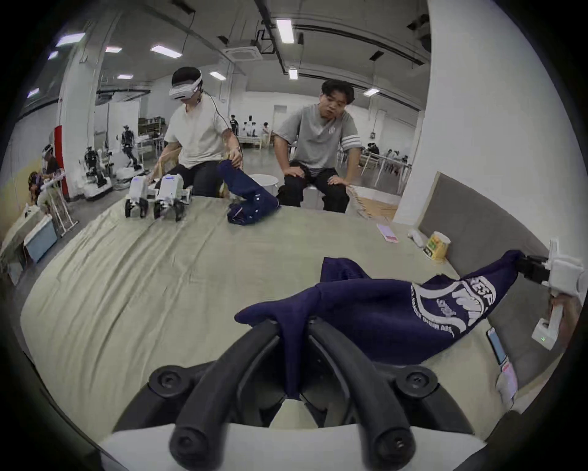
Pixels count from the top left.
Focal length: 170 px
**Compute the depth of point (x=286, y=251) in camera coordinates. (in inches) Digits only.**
23.0

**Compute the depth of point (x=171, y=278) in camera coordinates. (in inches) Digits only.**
15.8

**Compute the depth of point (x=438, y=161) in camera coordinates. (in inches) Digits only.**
32.8

